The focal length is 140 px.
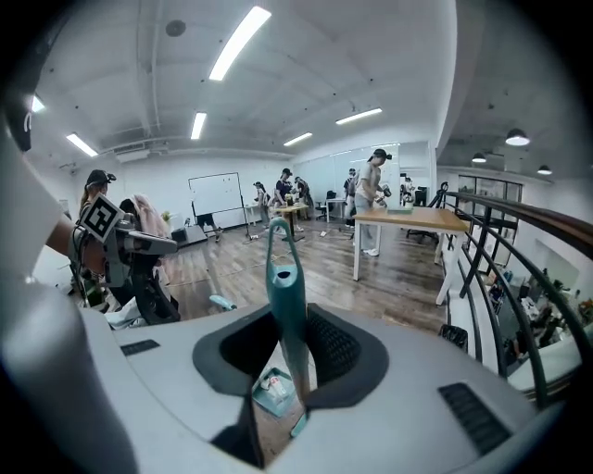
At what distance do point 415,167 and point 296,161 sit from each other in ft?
15.562

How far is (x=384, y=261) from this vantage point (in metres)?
1.797

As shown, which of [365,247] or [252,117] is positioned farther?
[252,117]

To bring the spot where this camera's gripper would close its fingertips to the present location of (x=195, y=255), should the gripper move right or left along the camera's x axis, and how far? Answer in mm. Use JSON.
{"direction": "left", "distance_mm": 2318}

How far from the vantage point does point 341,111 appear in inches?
136.09

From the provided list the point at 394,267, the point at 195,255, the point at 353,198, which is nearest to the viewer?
the point at 394,267

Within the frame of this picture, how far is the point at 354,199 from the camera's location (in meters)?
2.095

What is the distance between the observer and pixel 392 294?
118.3 cm

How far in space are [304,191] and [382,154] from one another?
315.8 cm

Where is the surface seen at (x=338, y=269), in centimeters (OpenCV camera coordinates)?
(57.7, 46.1, 179.2)

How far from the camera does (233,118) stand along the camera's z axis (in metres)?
3.399

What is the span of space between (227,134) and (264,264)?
4.595 metres

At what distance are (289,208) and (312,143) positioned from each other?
154.33 inches

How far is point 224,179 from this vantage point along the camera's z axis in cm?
314.1

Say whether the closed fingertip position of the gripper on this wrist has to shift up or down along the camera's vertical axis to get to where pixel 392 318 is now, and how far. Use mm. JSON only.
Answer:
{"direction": "down", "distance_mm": 647}

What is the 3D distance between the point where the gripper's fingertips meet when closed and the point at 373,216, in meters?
1.378

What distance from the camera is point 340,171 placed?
15.234 ft

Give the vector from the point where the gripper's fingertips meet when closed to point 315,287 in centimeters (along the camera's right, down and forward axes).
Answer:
(23.4, 53.3, 140.3)

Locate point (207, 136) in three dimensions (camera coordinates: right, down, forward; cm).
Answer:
(-280.6, -315.2, 348.4)

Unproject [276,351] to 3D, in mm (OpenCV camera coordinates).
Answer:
(-134, 838, 837)

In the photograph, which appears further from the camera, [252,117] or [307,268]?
[252,117]

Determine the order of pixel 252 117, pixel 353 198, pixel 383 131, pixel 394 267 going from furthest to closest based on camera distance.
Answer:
pixel 252 117 > pixel 383 131 > pixel 353 198 > pixel 394 267

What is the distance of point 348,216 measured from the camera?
230.4 centimetres

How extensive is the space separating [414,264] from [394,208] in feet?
3.059

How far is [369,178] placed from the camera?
1.796m

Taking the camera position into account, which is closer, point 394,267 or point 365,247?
point 394,267

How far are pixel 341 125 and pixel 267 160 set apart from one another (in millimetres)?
3221
